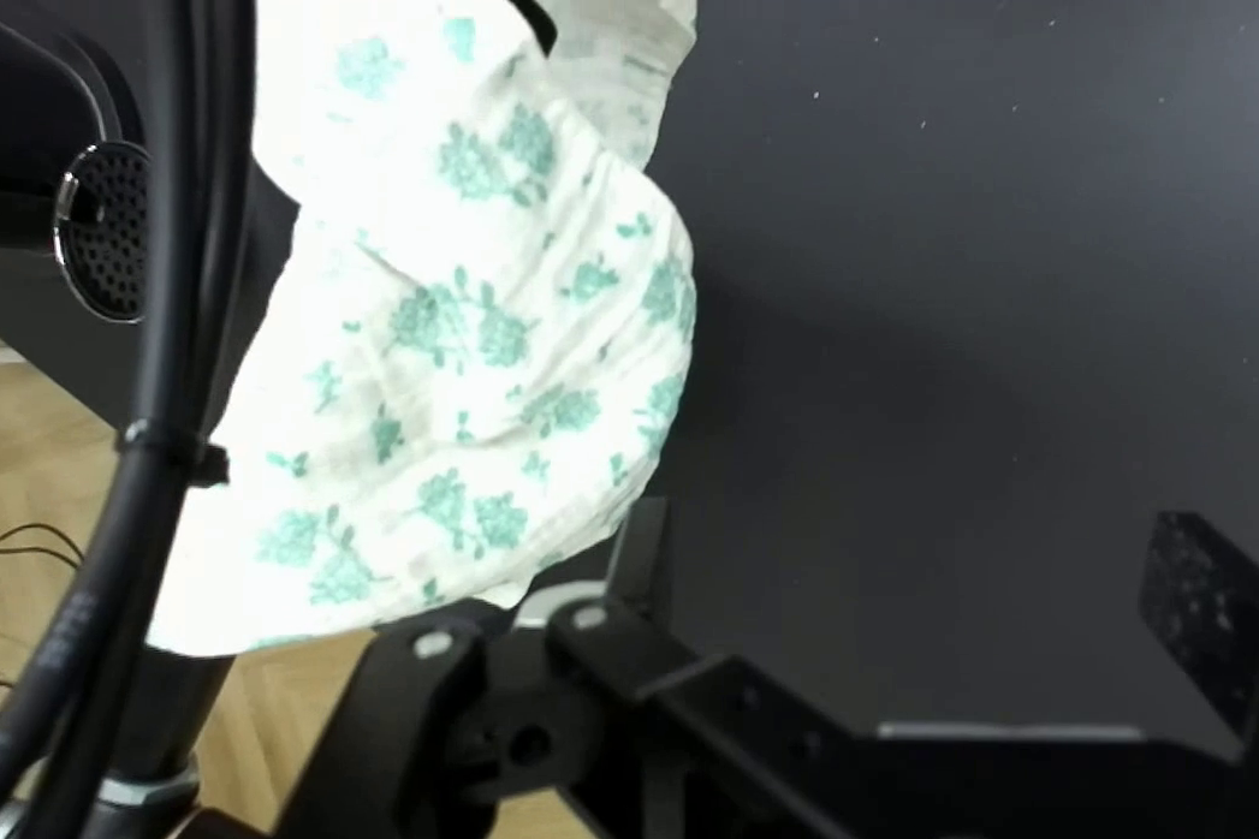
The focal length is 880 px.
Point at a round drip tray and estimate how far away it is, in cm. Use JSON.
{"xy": [99, 208], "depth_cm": 45.4}
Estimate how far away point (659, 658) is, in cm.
10.6
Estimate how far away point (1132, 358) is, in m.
0.334
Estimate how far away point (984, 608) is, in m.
0.364
